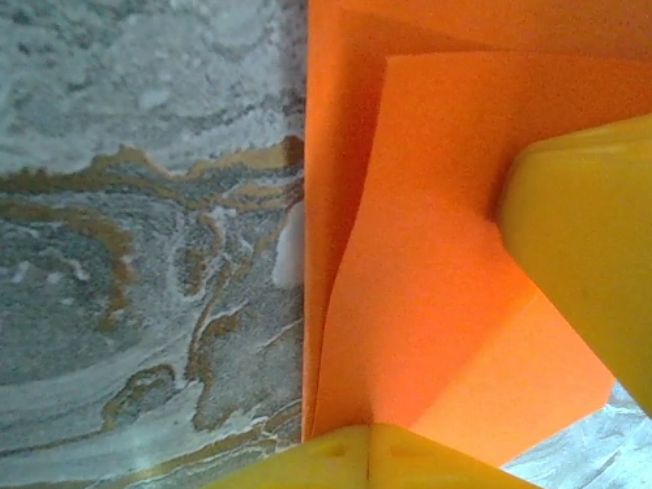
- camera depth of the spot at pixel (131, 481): 70 mm
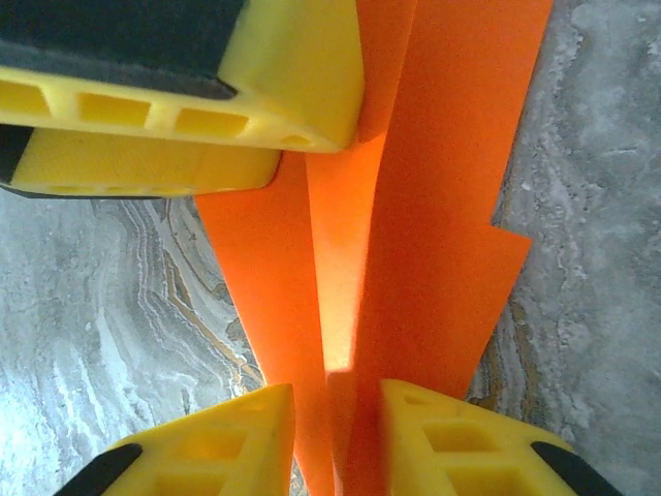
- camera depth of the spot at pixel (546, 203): 91 mm
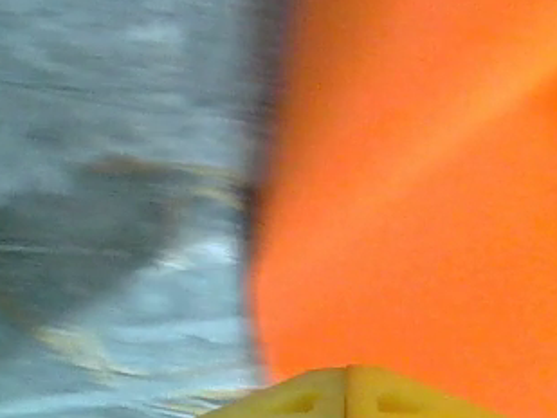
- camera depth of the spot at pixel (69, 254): 96 mm
